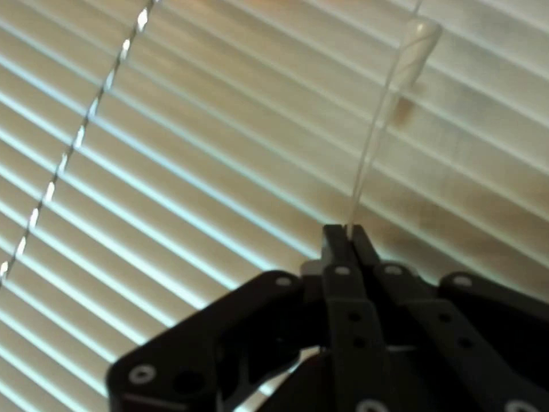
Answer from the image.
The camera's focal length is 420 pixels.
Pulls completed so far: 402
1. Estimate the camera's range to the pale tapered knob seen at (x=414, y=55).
207 millimetres.
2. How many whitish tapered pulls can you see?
One
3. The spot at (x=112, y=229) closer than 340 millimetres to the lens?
Yes.
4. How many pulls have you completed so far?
402 pulls
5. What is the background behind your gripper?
A window blind with pale slats
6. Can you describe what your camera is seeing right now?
I'm looking at a window blind with pale slats running diagonally across the view, with light coming through on the left. A cord with a whitish tapered piece on it hangs in front of the slats, and a beaded-looking chain or twisted cord crosses the upper left. My black gripper is at the bottom, with its fingertips close together near the cord.
